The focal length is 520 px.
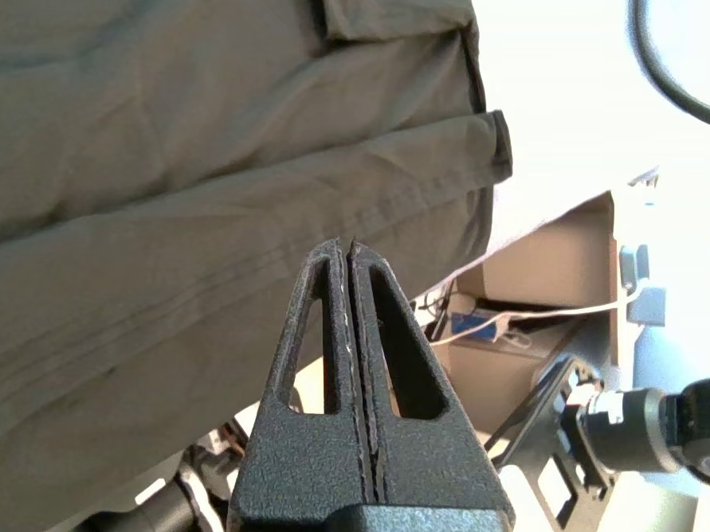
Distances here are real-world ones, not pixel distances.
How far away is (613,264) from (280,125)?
3.682 feet

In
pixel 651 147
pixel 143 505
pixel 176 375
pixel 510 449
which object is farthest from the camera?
pixel 651 147

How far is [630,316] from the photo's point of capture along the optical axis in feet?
4.305

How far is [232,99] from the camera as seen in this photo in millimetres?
275

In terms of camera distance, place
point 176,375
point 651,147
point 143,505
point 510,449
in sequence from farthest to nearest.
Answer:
1. point 651,147
2. point 143,505
3. point 510,449
4. point 176,375

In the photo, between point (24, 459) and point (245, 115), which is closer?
point (24, 459)

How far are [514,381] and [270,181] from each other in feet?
4.120

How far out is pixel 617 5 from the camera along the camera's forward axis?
835 mm

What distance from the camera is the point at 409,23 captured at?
0.395m

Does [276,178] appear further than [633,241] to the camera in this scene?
No

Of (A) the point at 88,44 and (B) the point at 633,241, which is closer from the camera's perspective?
(A) the point at 88,44

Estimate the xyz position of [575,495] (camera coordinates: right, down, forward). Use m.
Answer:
(0.225, 0.237, 0.555)

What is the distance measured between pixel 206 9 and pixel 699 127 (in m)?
1.557

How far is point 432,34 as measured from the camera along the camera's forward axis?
1.393 feet

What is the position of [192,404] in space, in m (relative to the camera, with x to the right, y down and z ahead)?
(-0.089, 0.076, 0.275)

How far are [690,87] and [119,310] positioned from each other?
4.962 ft

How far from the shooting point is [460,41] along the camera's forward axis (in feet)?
1.481

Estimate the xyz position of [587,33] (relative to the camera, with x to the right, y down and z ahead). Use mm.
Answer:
(310, -314, 740)

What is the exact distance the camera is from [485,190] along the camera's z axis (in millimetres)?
517

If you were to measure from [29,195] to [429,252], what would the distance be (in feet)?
1.086

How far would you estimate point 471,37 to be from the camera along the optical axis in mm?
455

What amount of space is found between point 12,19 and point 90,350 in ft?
0.446

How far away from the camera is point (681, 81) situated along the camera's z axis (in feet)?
4.188
